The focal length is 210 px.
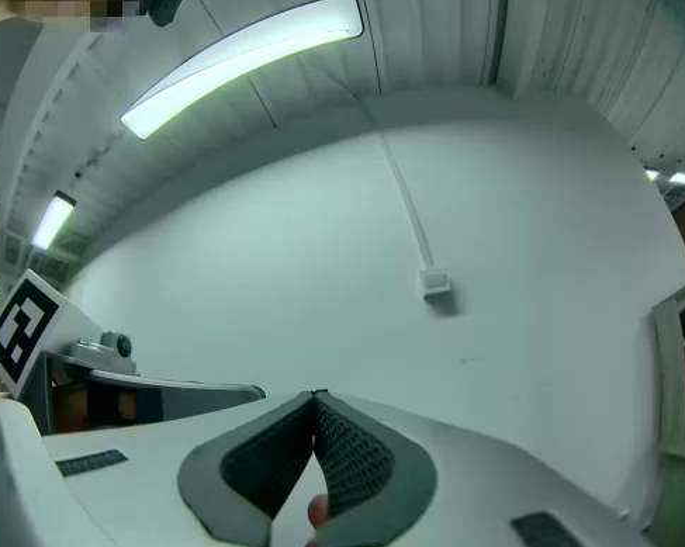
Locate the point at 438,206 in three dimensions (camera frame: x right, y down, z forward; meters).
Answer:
(0.378, -0.264, 0.795)

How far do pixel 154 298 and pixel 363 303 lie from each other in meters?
1.190

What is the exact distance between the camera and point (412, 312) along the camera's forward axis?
68.5 centimetres

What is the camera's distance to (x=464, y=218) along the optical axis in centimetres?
75.7

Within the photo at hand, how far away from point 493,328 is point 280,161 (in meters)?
1.233

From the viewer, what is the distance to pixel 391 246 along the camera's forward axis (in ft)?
2.545

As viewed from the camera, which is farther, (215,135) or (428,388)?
(215,135)

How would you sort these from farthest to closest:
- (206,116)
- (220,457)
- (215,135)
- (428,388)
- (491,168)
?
(215,135) > (206,116) > (491,168) > (428,388) > (220,457)

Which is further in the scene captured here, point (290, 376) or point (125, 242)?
point (125, 242)

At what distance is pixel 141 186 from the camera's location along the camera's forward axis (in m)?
1.287

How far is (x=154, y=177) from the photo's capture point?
49.90 inches

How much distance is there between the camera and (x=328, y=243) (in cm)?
83.0

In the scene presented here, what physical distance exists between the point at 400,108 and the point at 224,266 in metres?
1.279

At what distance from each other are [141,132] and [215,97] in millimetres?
476

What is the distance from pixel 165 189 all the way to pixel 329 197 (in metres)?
1.486

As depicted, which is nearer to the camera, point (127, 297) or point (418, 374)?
point (418, 374)

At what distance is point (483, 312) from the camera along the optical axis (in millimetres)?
640

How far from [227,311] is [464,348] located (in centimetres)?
91.3

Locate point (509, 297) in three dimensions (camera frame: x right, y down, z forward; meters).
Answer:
(0.573, 0.077, 0.637)

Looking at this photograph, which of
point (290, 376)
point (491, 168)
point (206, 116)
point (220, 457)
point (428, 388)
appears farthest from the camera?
point (206, 116)

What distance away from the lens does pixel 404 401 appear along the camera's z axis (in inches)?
23.48

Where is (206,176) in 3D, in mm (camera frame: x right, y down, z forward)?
(-917, -680, 1208)

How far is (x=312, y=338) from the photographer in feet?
2.360
